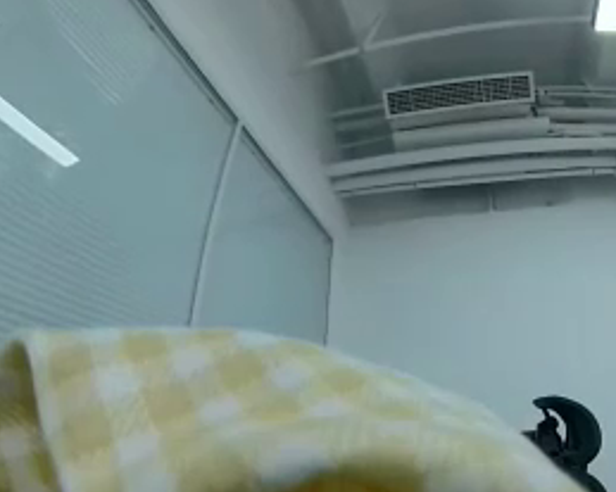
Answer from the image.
**Question:** What's the distance to the spot at column 462, row 103 from the camera position (m)? A rough figure will do. Number only.
**Answer:** 2.0

**Question:** Figure out whether the spot at column 174, row 101 or the spot at column 579, row 150 is nearer the camera.
**Answer:** spot at column 174, row 101

**Question:** For the spot at column 555, row 367 and the spot at column 400, row 257, which is farther from the camera?
**Answer:** spot at column 400, row 257

**Question:** Give me the depth of the spot at column 341, row 250. (Unit: m) A rough figure will do. Number only.
**Answer:** 2.6

**Question:** How far is the spot at column 419, row 243 from me, looking through this camera (m)? A rough figure will do. Number only.
**Answer:** 2.6

